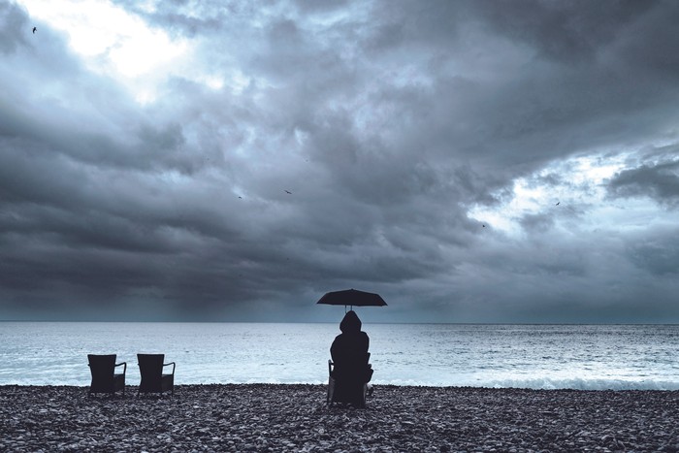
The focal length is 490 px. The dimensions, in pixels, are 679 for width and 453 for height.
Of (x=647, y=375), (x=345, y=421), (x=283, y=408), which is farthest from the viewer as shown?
(x=647, y=375)

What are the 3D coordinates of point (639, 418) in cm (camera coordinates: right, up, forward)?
(742, -475, 1216)

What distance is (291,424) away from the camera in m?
11.0

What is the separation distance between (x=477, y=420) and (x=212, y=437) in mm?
6177

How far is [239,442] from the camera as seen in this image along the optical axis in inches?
362

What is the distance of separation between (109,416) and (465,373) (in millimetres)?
27782

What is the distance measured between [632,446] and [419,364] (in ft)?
119

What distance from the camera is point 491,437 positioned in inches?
380

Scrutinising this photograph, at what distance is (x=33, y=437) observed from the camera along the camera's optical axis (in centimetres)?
927

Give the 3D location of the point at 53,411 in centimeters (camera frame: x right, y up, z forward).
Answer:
(-733, -475, 1262)

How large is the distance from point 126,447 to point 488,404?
36.0 feet

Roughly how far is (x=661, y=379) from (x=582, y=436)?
28699 mm

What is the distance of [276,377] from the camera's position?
1260 inches

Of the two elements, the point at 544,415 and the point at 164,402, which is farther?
the point at 164,402

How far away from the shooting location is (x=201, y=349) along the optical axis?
6806 cm

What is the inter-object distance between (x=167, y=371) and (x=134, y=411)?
2667 centimetres

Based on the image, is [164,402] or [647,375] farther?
[647,375]

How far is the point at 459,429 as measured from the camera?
34.7 ft

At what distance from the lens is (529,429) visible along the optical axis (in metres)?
10.6

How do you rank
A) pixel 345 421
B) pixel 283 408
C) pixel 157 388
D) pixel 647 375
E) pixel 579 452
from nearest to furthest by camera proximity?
pixel 579 452, pixel 345 421, pixel 283 408, pixel 157 388, pixel 647 375

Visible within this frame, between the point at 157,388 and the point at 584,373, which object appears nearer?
the point at 157,388

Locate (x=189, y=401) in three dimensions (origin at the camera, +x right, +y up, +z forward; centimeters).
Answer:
(-465, -542, 1527)

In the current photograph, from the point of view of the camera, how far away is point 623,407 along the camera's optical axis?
571 inches
